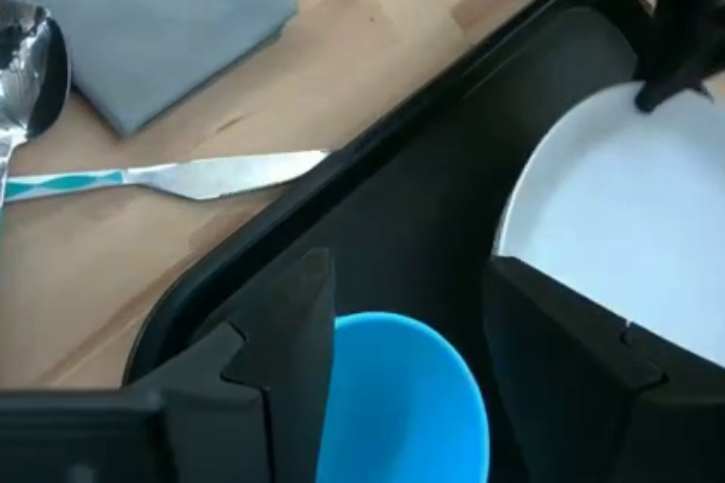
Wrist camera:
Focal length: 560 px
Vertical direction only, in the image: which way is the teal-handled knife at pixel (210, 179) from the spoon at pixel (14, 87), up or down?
Down
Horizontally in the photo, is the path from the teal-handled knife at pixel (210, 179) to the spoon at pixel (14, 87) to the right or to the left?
Left
